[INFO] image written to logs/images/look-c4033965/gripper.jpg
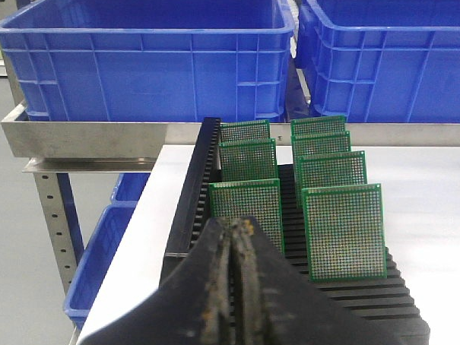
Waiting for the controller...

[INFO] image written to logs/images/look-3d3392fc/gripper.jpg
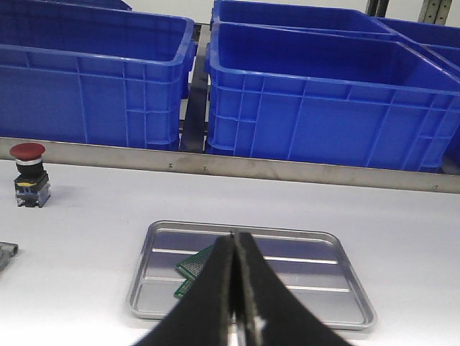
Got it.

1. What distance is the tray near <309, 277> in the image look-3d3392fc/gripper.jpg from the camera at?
Depth: 0.389 m.
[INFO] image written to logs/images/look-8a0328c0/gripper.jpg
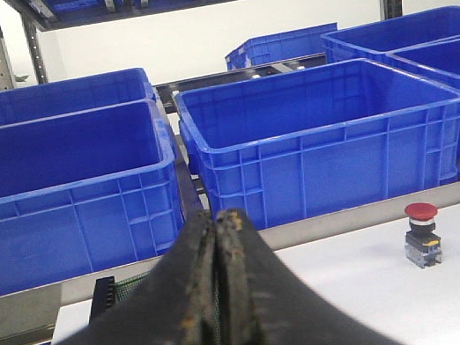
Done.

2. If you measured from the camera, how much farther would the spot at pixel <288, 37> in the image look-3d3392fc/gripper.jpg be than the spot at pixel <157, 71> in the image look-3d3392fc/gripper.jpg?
I'd say 0.284 m.
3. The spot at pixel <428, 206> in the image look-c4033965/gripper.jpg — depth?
The spot at pixel <428, 206> in the image look-c4033965/gripper.jpg sits about 0.446 m away.
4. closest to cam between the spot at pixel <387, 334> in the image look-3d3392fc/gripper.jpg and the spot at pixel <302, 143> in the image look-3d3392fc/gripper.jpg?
Closer: the spot at pixel <387, 334> in the image look-3d3392fc/gripper.jpg
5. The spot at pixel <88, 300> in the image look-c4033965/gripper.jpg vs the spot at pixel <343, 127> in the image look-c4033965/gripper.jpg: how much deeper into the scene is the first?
Something like 0.446 m.
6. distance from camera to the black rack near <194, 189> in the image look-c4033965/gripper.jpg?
Roughly 0.310 m from the viewpoint.
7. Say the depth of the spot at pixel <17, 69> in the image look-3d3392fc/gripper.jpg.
0.509 m or so.
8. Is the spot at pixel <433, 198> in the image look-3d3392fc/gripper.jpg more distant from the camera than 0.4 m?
yes
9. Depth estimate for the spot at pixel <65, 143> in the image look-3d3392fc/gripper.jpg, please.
It's roughly 0.568 m from the lens.
